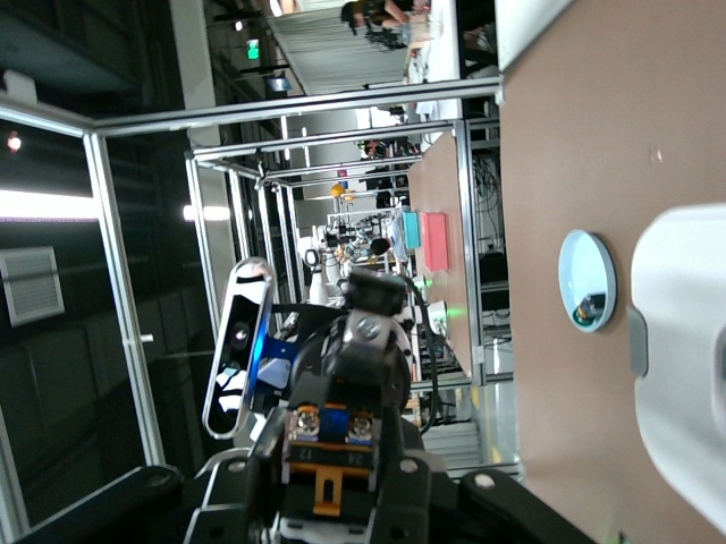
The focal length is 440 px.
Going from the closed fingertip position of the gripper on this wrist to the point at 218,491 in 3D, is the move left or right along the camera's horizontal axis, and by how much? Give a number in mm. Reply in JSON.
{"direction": "left", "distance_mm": 25}

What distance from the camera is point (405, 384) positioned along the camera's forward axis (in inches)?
7.33

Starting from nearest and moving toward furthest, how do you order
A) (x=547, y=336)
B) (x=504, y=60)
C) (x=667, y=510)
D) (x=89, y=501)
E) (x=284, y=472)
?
(x=89, y=501), (x=284, y=472), (x=667, y=510), (x=547, y=336), (x=504, y=60)

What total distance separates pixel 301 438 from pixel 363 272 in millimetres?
74

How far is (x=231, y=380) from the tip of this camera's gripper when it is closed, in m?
0.099

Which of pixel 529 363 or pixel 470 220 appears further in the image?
pixel 470 220

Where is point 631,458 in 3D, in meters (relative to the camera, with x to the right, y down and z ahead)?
(0.434, 0.302, 0.710)

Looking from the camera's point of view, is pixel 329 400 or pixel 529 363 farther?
pixel 529 363

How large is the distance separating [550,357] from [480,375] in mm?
1038

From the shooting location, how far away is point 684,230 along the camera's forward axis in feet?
1.049

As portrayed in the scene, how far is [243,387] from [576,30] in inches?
33.06

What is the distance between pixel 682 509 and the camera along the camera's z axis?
1.947 feet

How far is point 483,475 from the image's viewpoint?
110 millimetres

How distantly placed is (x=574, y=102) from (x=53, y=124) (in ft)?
4.043

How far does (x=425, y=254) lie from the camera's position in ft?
8.804

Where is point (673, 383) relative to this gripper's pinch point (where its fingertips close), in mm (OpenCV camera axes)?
(257, 28, 185)

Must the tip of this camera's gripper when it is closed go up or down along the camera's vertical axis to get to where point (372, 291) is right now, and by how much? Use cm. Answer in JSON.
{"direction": "up", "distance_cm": 5.3}

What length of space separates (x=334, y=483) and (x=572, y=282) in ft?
2.715

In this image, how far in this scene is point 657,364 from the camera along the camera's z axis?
14.39 inches

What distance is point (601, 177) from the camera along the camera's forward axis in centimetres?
72.5

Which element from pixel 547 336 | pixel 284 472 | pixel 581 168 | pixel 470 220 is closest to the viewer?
pixel 284 472

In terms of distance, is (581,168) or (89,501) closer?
(89,501)

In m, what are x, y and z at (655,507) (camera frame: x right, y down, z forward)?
(0.437, 0.353, 0.657)

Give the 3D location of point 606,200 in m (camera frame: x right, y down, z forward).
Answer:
(0.396, -0.122, 0.719)

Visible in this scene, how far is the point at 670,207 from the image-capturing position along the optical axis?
0.563 m

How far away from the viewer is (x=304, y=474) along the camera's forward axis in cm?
12.5

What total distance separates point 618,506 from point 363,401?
853 millimetres
